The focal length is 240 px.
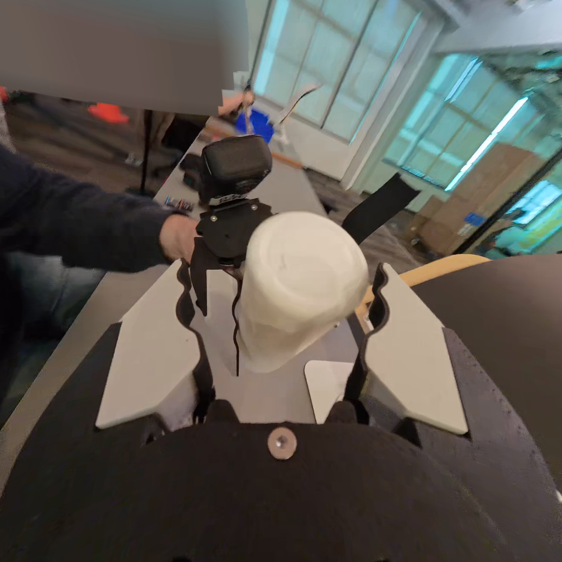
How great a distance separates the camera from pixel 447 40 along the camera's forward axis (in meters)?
3.579

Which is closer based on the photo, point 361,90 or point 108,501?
point 108,501

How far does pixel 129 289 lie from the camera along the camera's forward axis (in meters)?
0.458

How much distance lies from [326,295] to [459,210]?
414.5 cm

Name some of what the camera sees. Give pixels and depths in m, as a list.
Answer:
- smooth white tapered cup (299, 291): 0.111 m
- grey table (273, 392): 0.422 m

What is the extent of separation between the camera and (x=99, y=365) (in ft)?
0.229

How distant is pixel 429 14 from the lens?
11.438 ft

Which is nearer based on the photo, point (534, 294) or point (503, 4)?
point (534, 294)

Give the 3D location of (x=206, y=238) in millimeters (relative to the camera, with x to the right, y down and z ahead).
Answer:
(-66, -37, 210)

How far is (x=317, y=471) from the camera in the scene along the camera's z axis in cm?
4.5

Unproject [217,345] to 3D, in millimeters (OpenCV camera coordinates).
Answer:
(-52, 53, 195)

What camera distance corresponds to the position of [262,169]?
0.152 metres

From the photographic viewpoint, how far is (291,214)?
0.438 ft

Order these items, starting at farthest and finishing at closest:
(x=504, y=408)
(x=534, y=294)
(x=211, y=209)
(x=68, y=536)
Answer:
(x=534, y=294), (x=211, y=209), (x=504, y=408), (x=68, y=536)

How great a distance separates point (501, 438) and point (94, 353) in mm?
111

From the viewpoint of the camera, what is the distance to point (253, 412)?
382 mm

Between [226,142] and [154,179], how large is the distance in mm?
2492

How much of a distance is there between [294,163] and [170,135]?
1.139 metres
